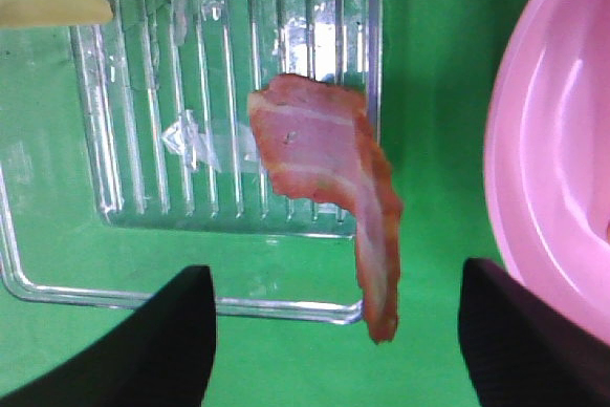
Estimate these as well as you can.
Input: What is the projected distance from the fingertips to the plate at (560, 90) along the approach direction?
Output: 78 mm
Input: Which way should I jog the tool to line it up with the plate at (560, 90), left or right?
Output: right
